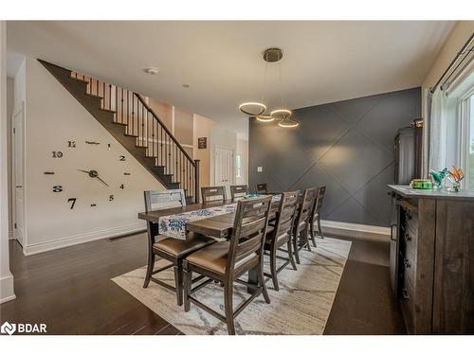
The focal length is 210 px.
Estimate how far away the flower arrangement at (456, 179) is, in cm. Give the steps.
Edges: (452, 166), (460, 189)
Actual size ≈ 18.6 cm
Apparent size = √((460 − 452)² + (189 − 166)²) = 24 px
Depth = focal length × actual size ÷ apparent size = 210 × 18.6 ÷ 24 = 162.8 cm
